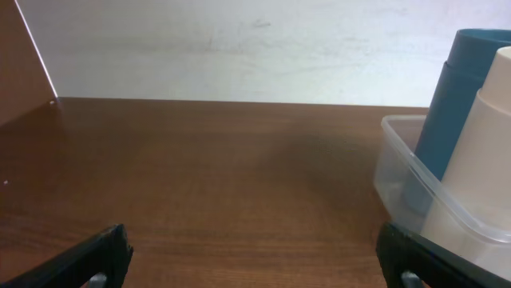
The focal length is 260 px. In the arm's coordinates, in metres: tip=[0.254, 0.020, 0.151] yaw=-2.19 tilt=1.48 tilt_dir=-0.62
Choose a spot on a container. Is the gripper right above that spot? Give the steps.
Container: at (483, 239)
Going straight down, the gripper lands: below the image
Offset right in the image ~ 0.173 m
Offset up in the image ~ 0.064 m
Image right, in the arm's axes = (cos(yaw), sin(yaw)) = (cos(-2.19), sin(-2.19)) = (-0.580, -0.814)
Image up, in the arm's axes = (-sin(yaw), cos(yaw)) = (0.814, -0.580)
Move = offset right * image right + offset up * image up = 0.173 * (-0.580, -0.814) + 0.064 * (0.814, -0.580) = (-0.048, -0.178) m
Goal = tip + move = (0.254, 0.020) + (-0.048, -0.178) = (0.206, -0.158) m
Distance to move = sqrt((-0.048)**2 + (-0.178)**2) = 0.184 m
Lined up (within 0.02 m)? 0.184 >= 0.02, so no
